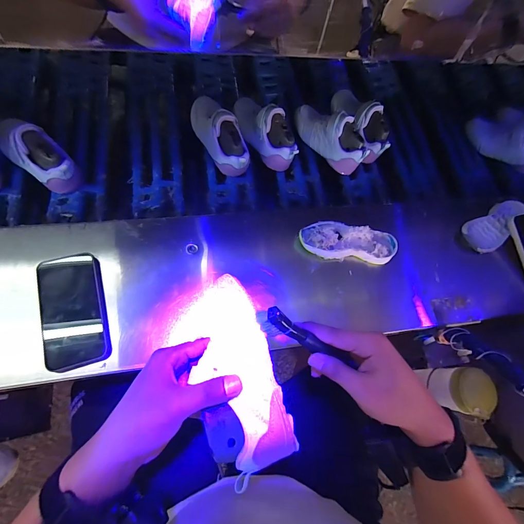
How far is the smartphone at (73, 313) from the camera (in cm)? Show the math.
Edge pixels: (65, 257), (79, 367)
Real size across the view ≈ 16.1 cm
Apparent size = √((79 − 65)² + (367 − 257)²) = 111 px
Focal length ≈ 290 px
Depth = focal length × real size ÷ apparent size = 290 × 16.1 ÷ 111 = 42.1 cm
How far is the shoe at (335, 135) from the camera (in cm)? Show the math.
Edge pixels: (298, 107), (360, 164)
Real size across the view ≈ 17.7 cm
Apparent size = √((360 − 298)² + (164 − 107)²) = 84 px
Depth = focal length × real size ÷ apparent size = 290 × 17.7 ÷ 84 = 61.1 cm
